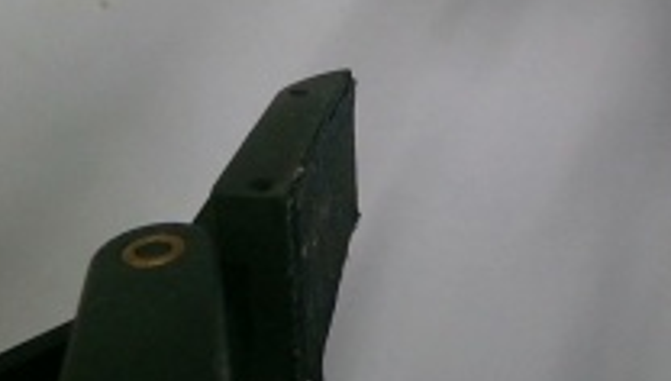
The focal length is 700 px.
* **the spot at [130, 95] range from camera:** 0.168 metres
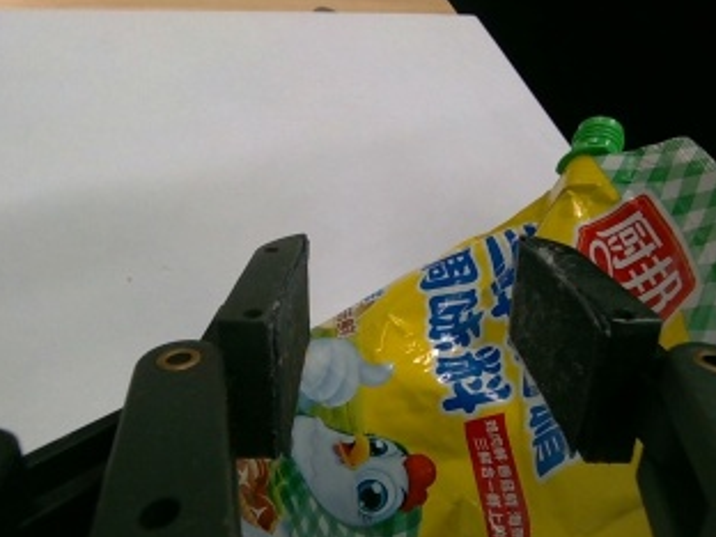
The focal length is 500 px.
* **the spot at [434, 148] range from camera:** 0.426 metres
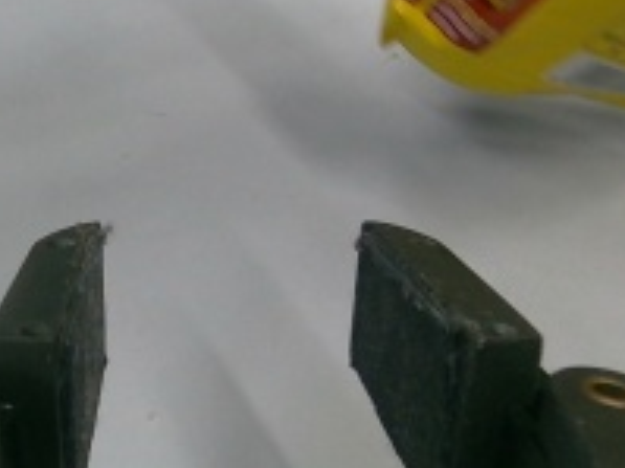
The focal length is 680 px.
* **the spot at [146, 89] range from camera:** 0.235 metres
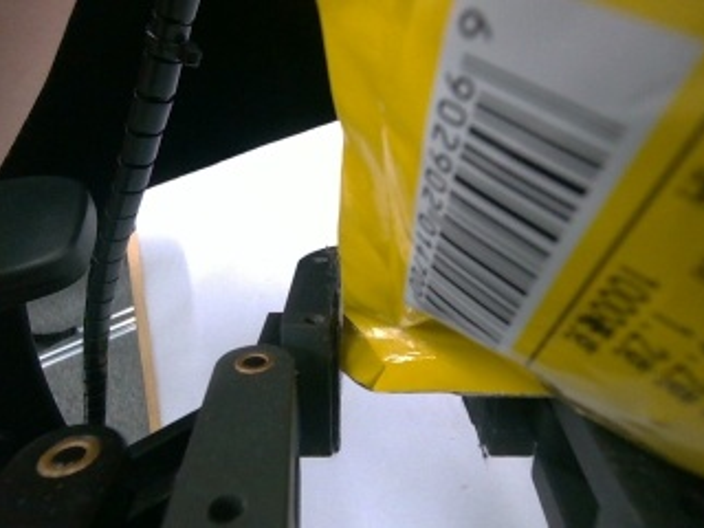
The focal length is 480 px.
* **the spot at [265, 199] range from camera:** 0.315 metres
